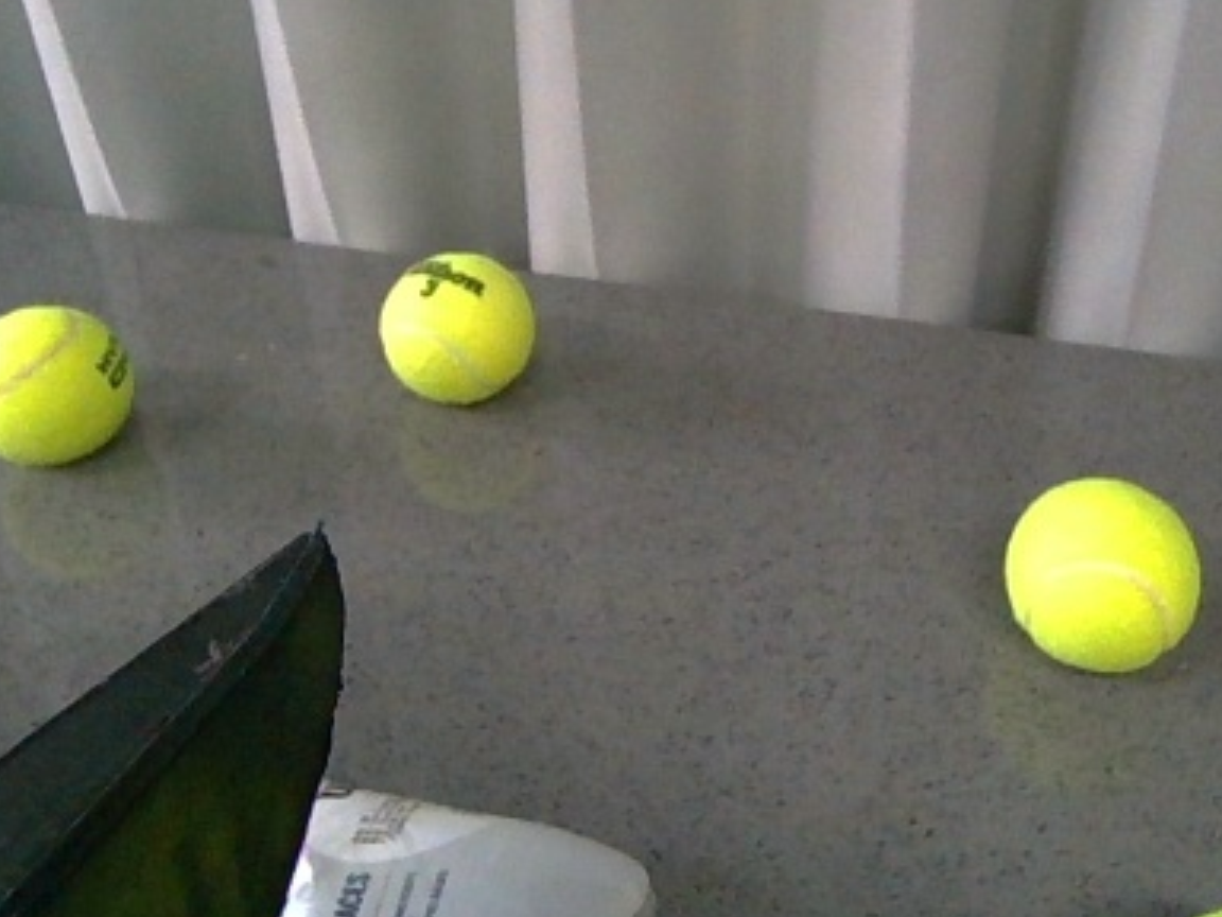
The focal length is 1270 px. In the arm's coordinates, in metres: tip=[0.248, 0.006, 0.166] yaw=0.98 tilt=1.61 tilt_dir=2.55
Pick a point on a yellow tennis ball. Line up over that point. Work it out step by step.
Yellow tennis ball: pixel (1102, 561)
Where the gripper would land: below the picture
Offset right in the picture ~ 0.109 m
Offset up in the picture ~ 0.259 m
Picture right, in the arm's axes = (cos(yaw), sin(yaw)) = (cos(0.98), sin(0.98)) = (0.557, 0.830)
Picture up, in the arm's axes = (-sin(yaw), cos(yaw)) = (-0.830, 0.557)
Move = offset right * picture right + offset up * picture up = 0.109 * (0.557, 0.830) + 0.259 * (-0.830, 0.557) = (-0.154, 0.235) m
New position = tip + move = (0.248, 0.006) + (-0.154, 0.235) = (0.094, 0.241) m
Length of the move = sqrt((-0.154)**2 + 0.235**2) = 0.281 m
Already lined up (within 0.02 m)? 0.281 >= 0.02, so no
